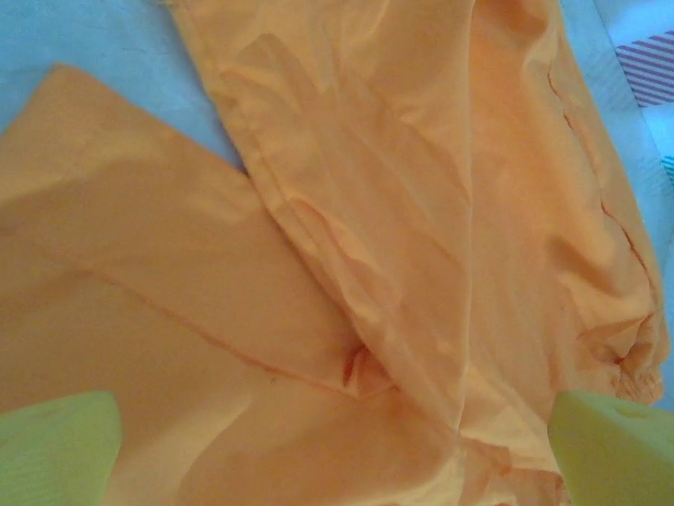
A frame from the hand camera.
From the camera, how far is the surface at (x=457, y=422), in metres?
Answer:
~0.208 metres
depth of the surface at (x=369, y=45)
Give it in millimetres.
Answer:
~225 millimetres
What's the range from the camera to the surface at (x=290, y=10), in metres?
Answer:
~0.194 metres
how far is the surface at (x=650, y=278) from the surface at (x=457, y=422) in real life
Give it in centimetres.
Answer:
~25.7 centimetres
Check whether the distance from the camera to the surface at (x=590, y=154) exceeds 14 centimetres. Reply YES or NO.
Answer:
YES
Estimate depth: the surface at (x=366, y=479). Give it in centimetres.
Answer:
~18.7 centimetres
